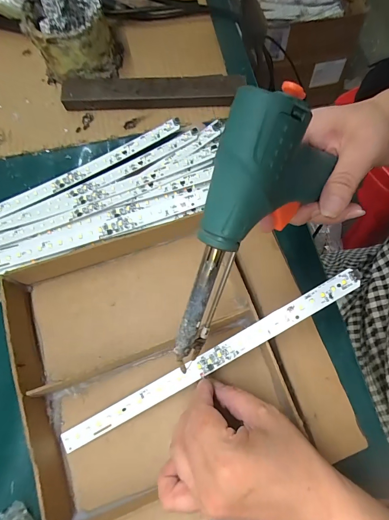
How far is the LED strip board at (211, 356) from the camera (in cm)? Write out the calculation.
Edge pixels: (62, 447), (357, 275)
Actual span: about 28.8 cm
Span in pixels = sqrt((357 - 62)^2 + (447 - 275)^2) = 341 px
Focal length: about 310 px
Depth = focal length * actual span / span in pixels = 310 * 28.8 / 341 = 26.2 cm
